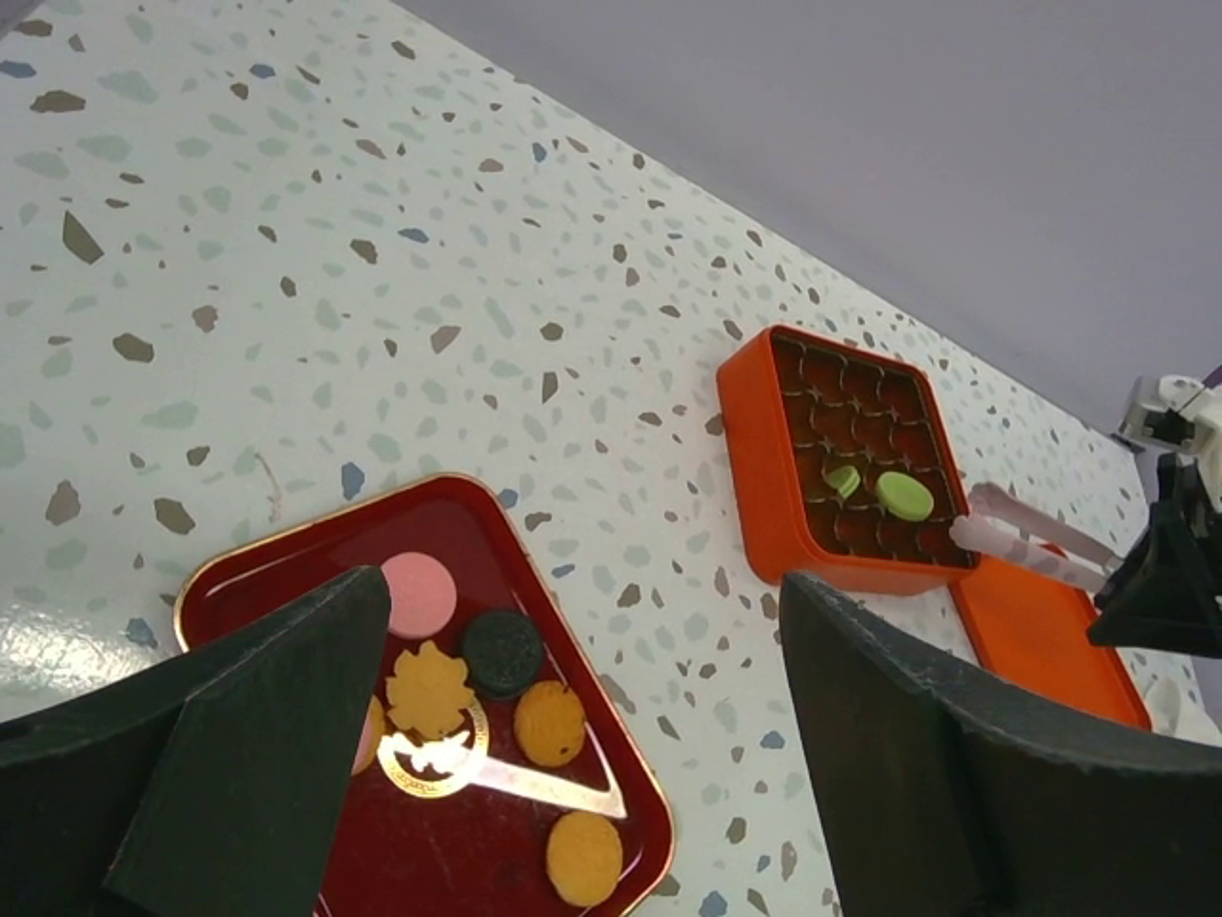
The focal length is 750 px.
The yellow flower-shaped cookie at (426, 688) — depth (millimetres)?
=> Around 356 millimetres.
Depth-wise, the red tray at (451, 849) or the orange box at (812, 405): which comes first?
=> The red tray, I think.
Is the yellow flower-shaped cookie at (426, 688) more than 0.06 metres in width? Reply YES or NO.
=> NO
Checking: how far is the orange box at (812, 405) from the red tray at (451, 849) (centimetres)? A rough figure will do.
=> I get 38 centimetres.
